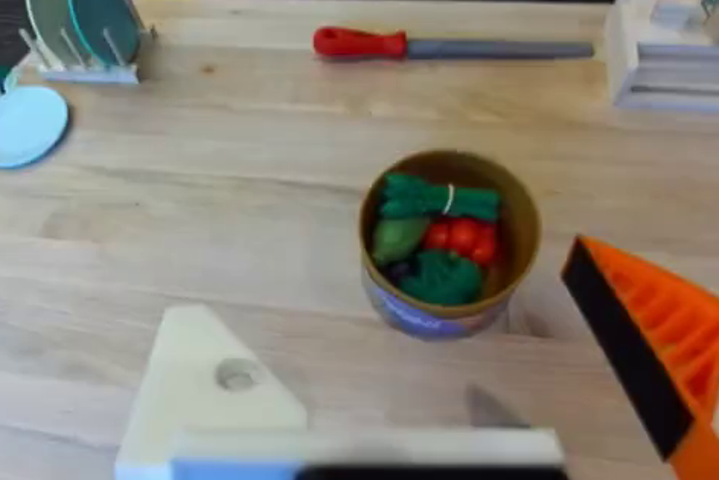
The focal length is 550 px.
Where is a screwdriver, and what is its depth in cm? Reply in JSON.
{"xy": [343, 44], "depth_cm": 62.5}
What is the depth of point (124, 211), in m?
0.584
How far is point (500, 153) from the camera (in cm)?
56.5
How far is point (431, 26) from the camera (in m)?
0.655
